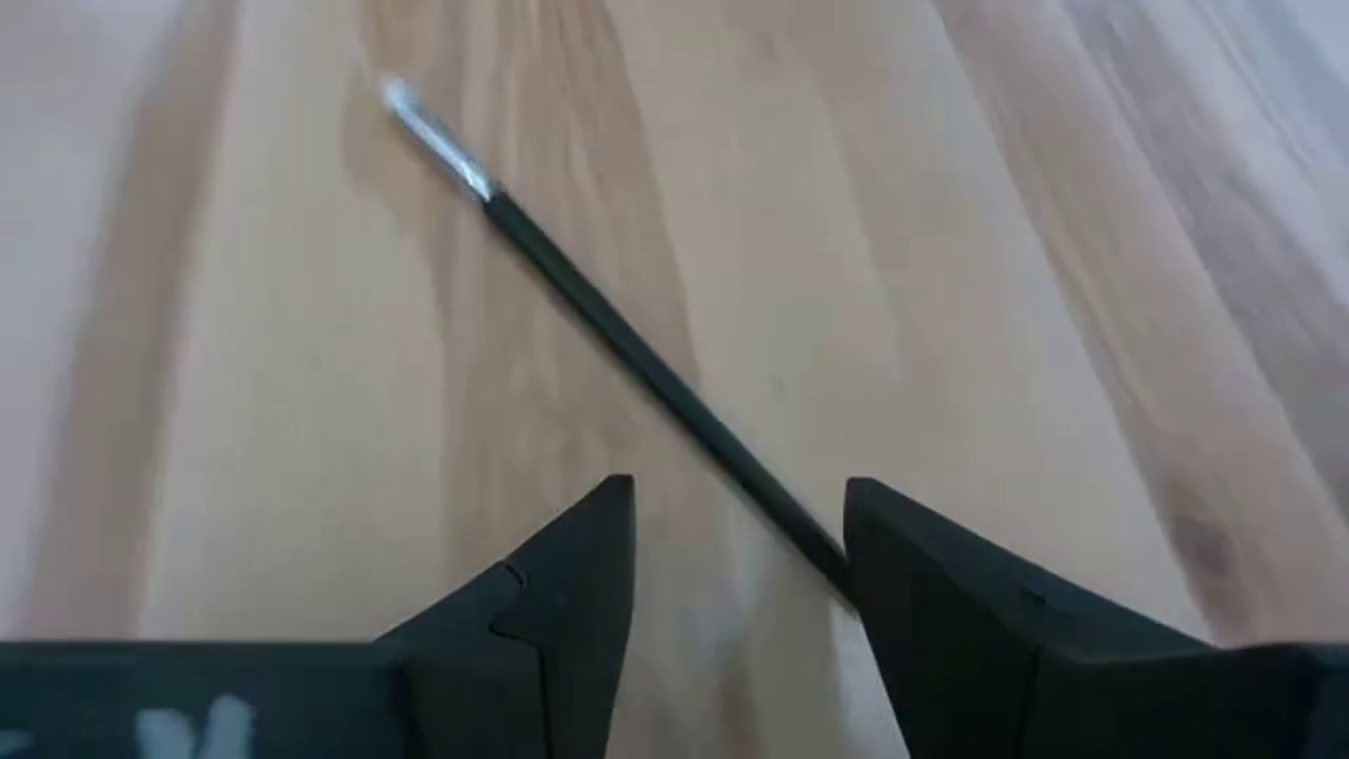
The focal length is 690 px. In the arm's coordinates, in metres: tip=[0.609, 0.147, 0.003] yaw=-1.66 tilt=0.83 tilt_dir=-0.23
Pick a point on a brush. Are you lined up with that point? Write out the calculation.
Brush: pixel (612, 317)
Going straight down, the gripper lands at: (729, 514)
Offset right in the image ~ -0.022 m
Offset up in the image ~ 0.036 m
Image right, in the arm's axes = (cos(yaw), sin(yaw)) = (cos(-1.66), sin(-1.66)) = (-0.089, -0.996)
Image up, in the arm's axes = (-sin(yaw), cos(yaw)) = (0.996, -0.089)
Move = offset right * image right + offset up * image up = -0.022 * (-0.089, -0.996) + 0.036 * (0.996, -0.089) = (0.038, 0.019) m
Goal = tip + move = (0.609, 0.147) + (0.038, 0.019) = (0.647, 0.166) m
Distance to move = sqrt(0.038**2 + 0.019**2) = 0.042 m
Lined up (within 0.02 m)? 0.042 >= 0.02, so no
